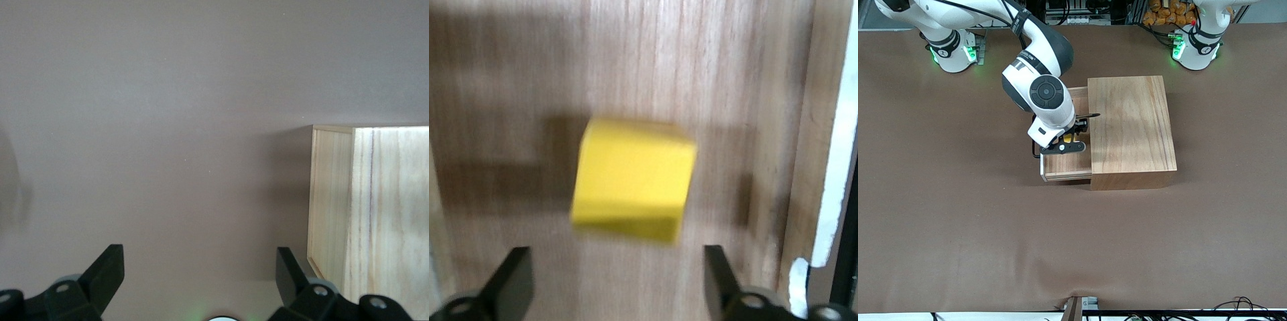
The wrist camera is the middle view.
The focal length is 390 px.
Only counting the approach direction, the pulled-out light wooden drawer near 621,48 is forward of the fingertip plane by 4.8 cm.
